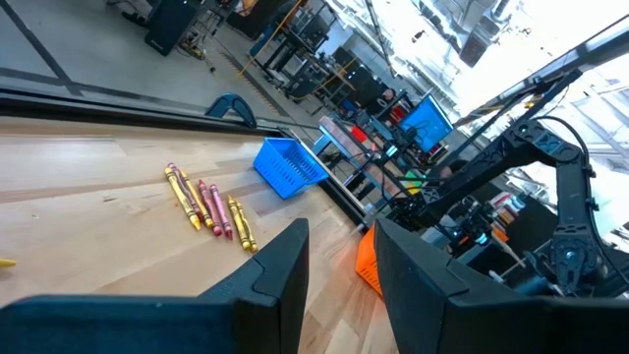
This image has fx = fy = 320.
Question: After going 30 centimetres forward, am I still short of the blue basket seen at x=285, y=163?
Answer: Yes

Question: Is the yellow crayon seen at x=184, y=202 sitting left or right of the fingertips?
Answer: Left

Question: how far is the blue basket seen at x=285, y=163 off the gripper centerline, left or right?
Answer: Left: 6.5 centimetres

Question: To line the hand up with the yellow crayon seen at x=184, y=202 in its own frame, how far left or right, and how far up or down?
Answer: Left: 16.1 centimetres, down: 9.1 centimetres

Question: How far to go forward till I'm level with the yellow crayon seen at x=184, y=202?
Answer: About 23.3 centimetres

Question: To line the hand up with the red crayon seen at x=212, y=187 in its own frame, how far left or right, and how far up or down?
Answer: Left: 14.9 centimetres, down: 9.8 centimetres

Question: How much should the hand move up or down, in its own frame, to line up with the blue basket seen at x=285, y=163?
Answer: Down: 10.5 centimetres

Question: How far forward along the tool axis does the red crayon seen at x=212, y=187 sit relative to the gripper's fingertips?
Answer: About 29.6 centimetres

